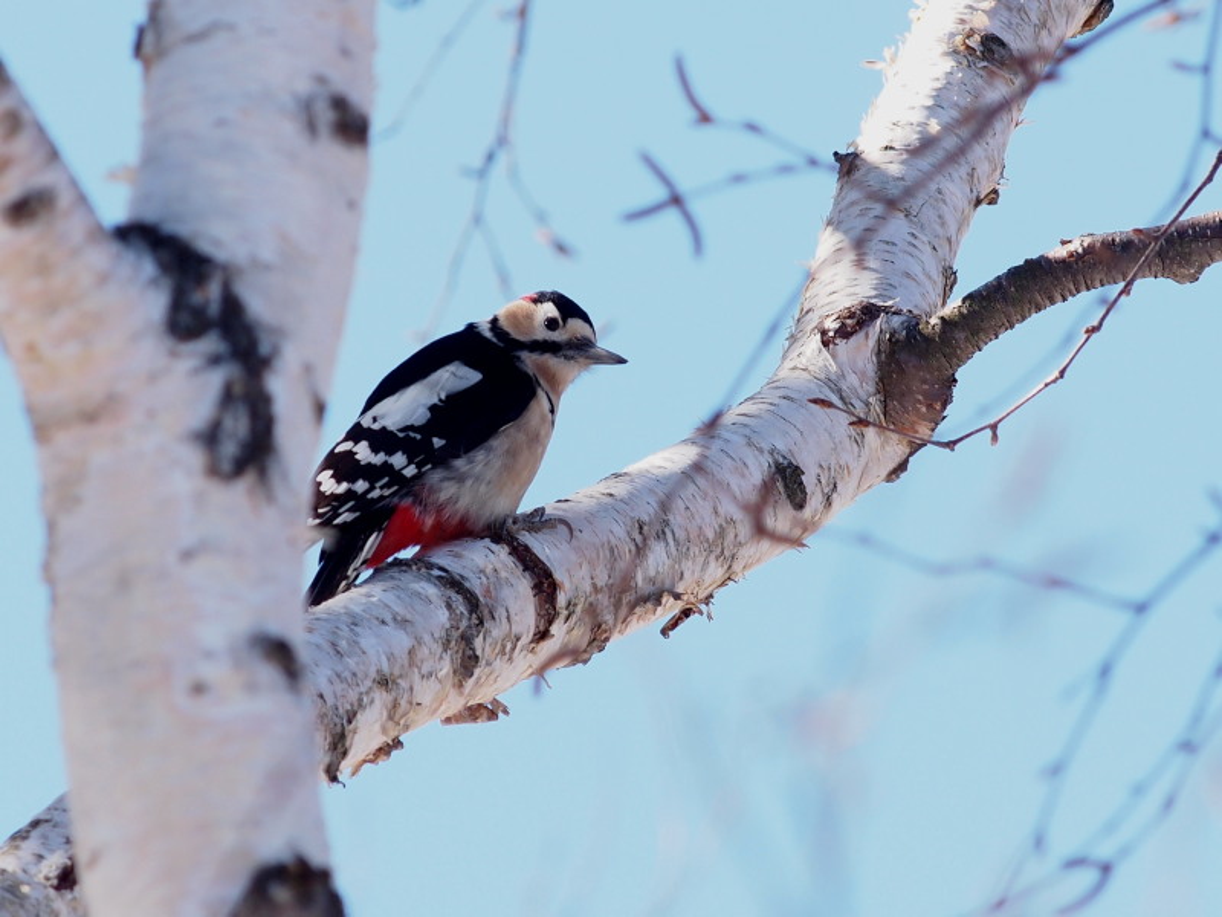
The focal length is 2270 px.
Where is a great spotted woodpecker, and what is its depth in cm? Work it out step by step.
Position in the image: (448, 437)
Edge pixels: (307, 596), (582, 309)
Apparent span = sqrt((582 - 307)^2 + (596 - 309)^2) = 397 px
Physical span: about 20.0 cm
Depth = focal length * physical span / apparent span = 2270 * 20.0 / 397 = 114.4 cm
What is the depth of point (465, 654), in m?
0.855
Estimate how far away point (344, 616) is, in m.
0.815
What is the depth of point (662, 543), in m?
0.924
